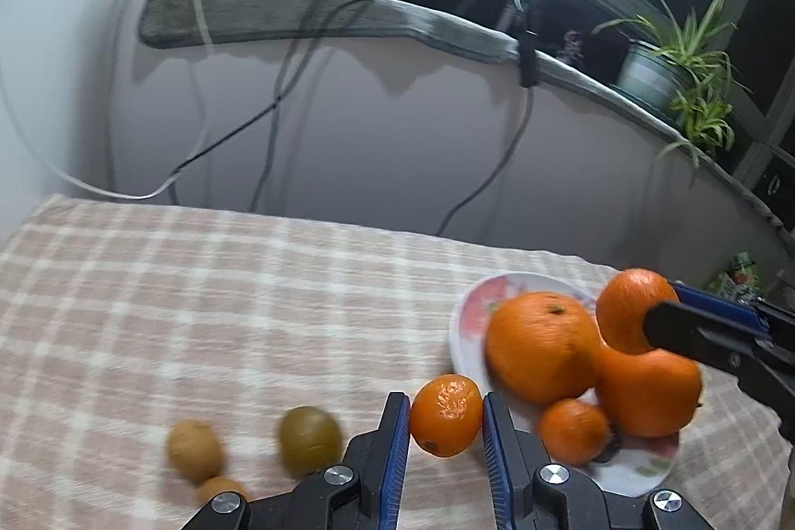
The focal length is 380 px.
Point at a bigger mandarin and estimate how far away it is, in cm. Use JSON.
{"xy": [448, 407], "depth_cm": 11.2}
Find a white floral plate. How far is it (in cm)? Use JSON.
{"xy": [638, 465], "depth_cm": 19.4}
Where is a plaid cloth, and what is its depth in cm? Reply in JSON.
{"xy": [197, 322], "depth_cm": 18.6}
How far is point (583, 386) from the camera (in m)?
0.200
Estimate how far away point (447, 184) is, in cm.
47.2
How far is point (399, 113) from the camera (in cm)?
39.0
